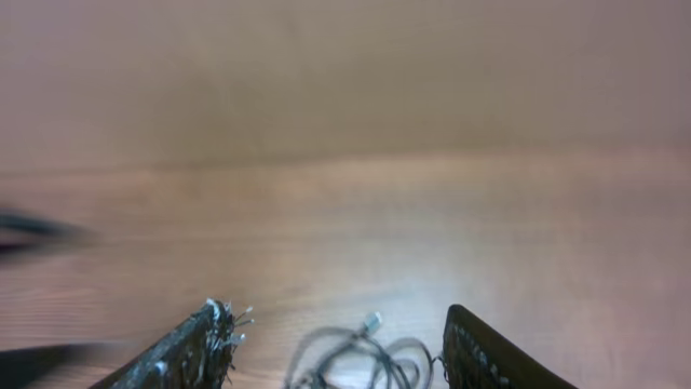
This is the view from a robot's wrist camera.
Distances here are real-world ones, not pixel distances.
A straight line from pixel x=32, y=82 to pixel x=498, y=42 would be 0.700 metres long.
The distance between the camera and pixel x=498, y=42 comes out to 0.462 metres.
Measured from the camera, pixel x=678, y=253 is 0.512 metres away.
